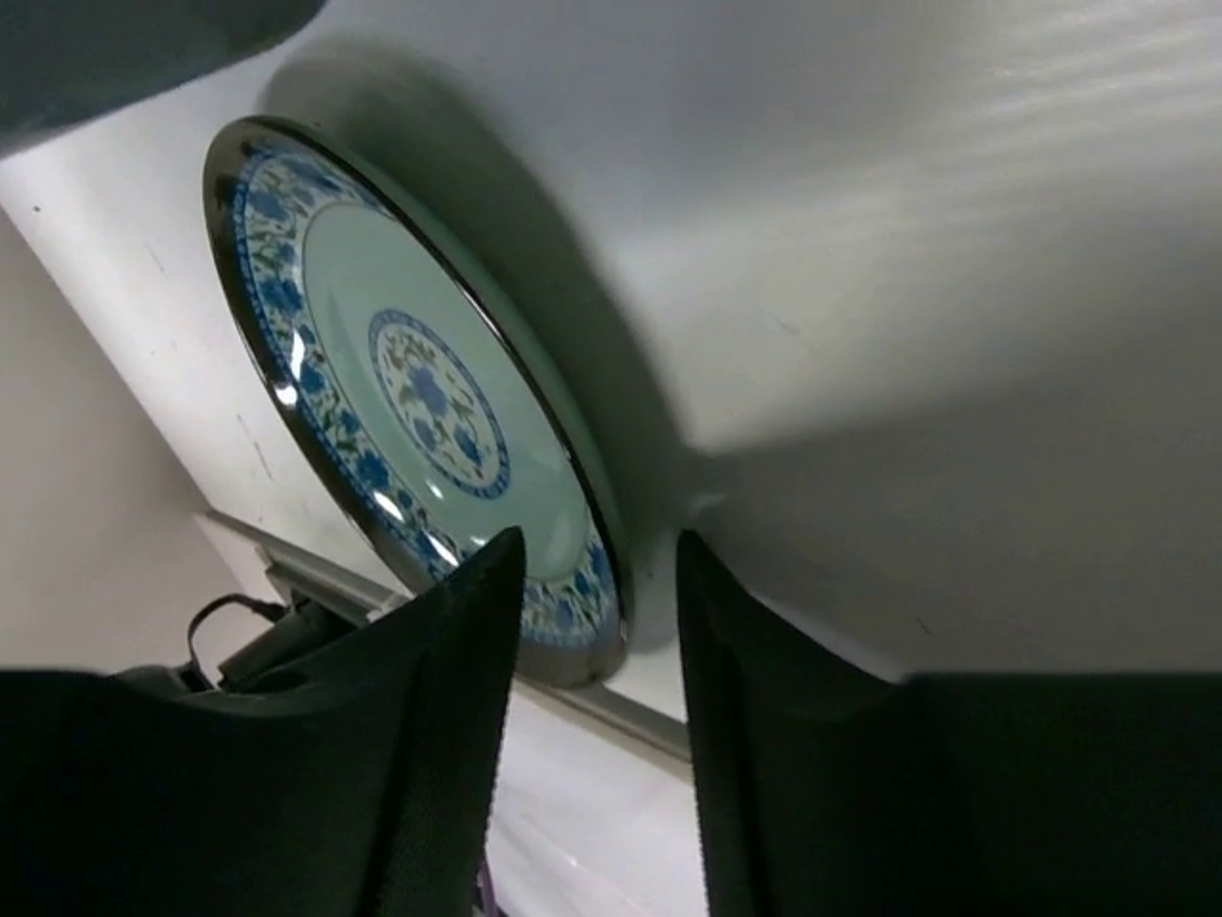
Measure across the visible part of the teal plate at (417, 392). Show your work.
True size ≈ 14.0 cm
Edges: (237, 123), (606, 676)
Size in pixels = √((606 − 237)² + (676 − 123)²) = 665 px
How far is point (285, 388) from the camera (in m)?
0.223
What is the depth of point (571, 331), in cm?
13.6
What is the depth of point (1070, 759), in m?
0.032
